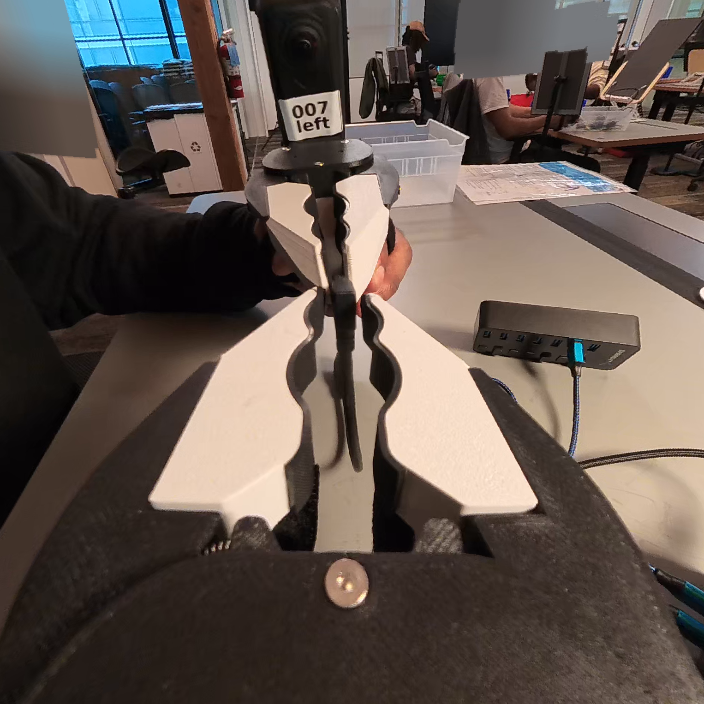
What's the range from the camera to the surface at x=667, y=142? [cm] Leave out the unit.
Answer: 192
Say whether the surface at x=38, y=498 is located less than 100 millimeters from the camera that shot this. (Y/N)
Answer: N.
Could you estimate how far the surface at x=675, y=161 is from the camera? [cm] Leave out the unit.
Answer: 383
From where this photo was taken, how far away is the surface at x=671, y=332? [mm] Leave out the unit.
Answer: 333
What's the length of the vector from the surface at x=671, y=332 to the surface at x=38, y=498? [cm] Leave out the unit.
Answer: 50
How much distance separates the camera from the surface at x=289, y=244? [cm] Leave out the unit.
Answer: 17
